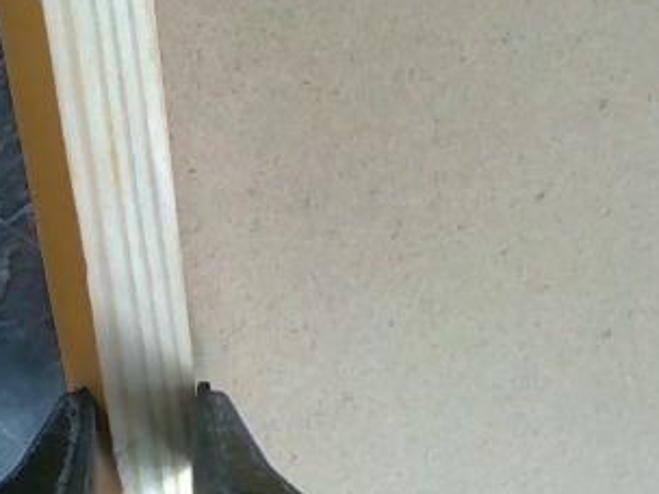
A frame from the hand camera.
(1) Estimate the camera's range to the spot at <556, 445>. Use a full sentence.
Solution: From where the picture was taken, the spot at <556, 445> is about 23.6 cm away.
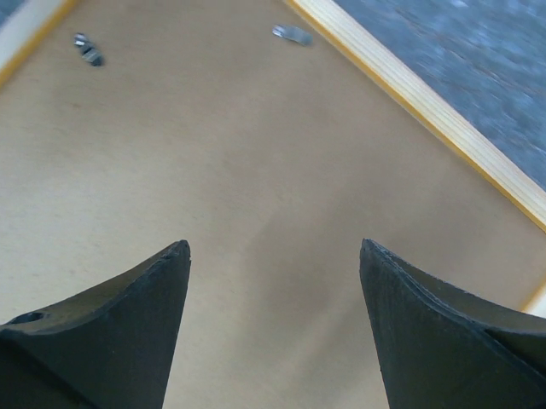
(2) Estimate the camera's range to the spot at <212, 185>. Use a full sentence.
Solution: From where the picture was taken, the spot at <212, 185> is about 21.0 cm away.
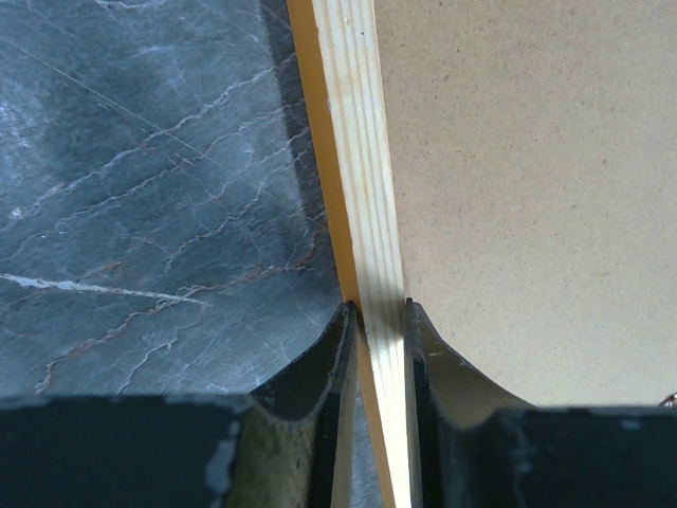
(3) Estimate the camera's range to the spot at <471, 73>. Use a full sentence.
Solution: From where the picture was taken, the spot at <471, 73> is about 13.3 cm away.
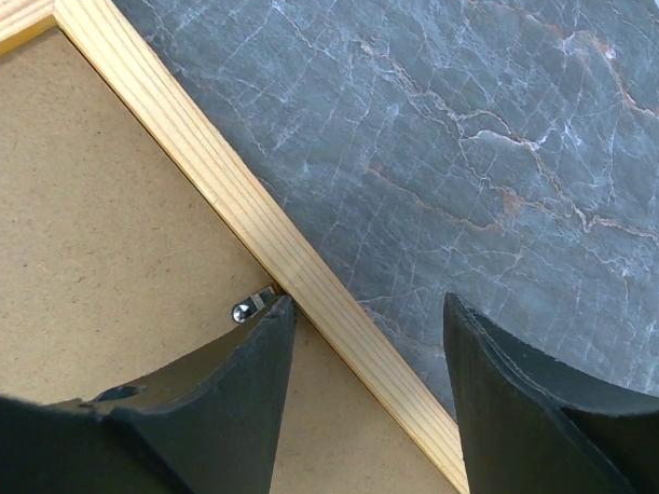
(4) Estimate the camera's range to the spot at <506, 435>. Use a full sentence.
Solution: From where the picture was taken, the spot at <506, 435> is about 7.8 cm away.
